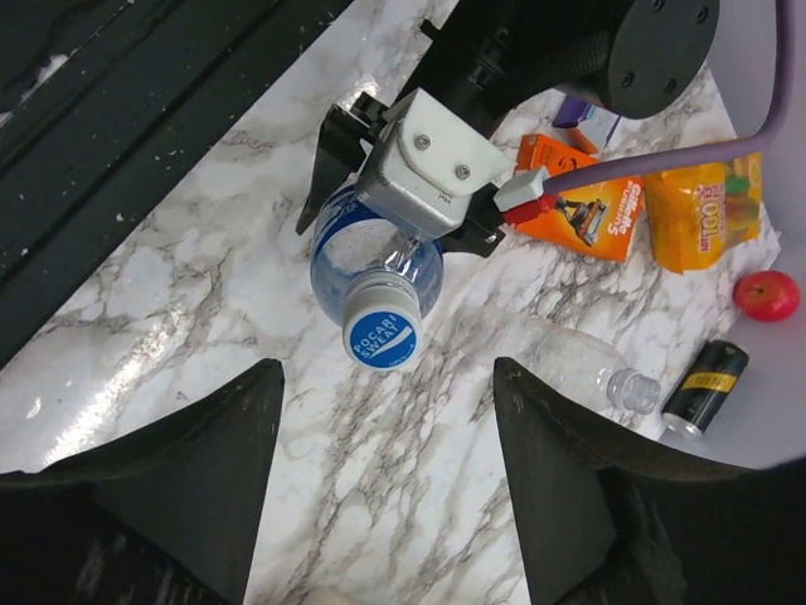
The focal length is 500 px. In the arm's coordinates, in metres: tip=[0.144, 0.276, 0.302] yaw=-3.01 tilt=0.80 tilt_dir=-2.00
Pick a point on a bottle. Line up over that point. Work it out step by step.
Bottle: at (375, 277)
Where the gripper would land: (339, 339)
Offset right in the picture ≈ 0.019 m
Offset up in the picture ≈ 0.021 m
Picture right, in the arm's axes = (cos(yaw), sin(yaw)) = (cos(-3.01), sin(-3.01)) = (-0.991, -0.131)
Picture up, in the arm's axes = (-sin(yaw), cos(yaw)) = (0.131, -0.991)
Move = offset right * picture right + offset up * picture up = 0.019 * (-0.991, -0.131) + 0.021 * (0.131, -0.991) = (-0.016, -0.023) m
Goal = tip + move = (0.144, 0.276) + (-0.016, -0.023) = (0.128, 0.253) m
Length of the move = sqrt((-0.016)^2 + (-0.023)^2) = 0.028 m
Lined up before the move (within 0.02 m)? 0.028 >= 0.02, so no
